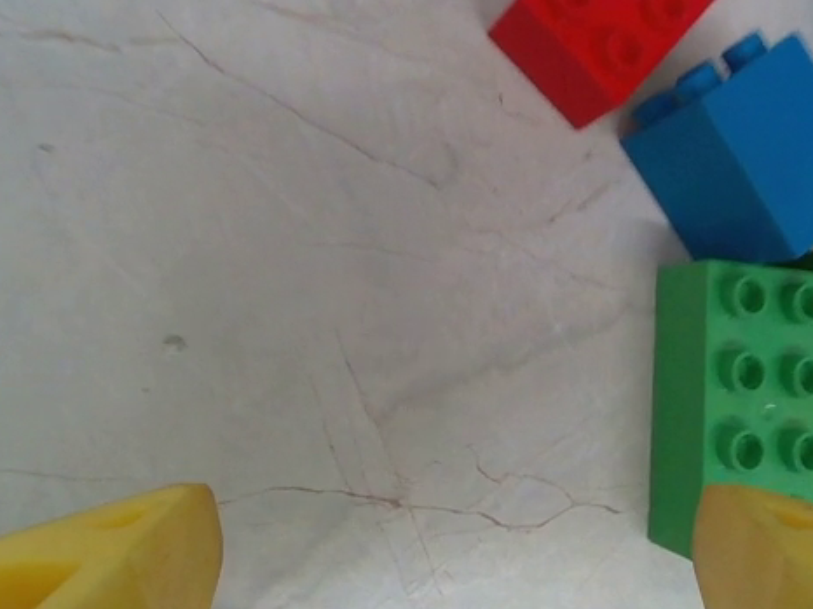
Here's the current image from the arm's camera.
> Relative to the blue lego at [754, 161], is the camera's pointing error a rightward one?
No.
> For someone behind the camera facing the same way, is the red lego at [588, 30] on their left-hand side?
No.
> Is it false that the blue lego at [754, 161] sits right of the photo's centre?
No.
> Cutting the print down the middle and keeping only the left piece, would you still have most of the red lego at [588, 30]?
No.
